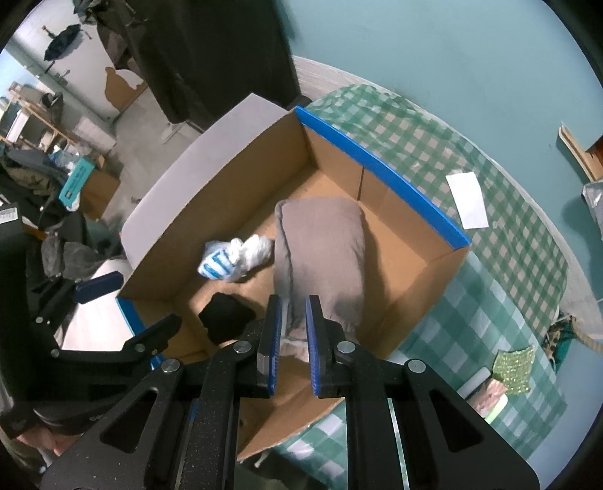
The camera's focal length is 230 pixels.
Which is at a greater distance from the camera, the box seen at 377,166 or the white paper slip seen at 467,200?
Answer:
The white paper slip.
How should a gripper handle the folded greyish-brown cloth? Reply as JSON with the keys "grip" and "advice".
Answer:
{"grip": "gentle pinch", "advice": "Grasp across the folded layers and lift slowly so it stays folded."}
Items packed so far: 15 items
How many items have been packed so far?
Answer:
15 items
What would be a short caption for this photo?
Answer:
Gripper above an open cardboard box
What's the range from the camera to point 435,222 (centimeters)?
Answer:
18.0 cm.
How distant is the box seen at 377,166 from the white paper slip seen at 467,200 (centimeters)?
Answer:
59.0 cm.
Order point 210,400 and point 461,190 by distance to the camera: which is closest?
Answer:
Point 210,400.
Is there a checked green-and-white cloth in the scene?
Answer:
Yes, a green-and-white checked cloth is visible.
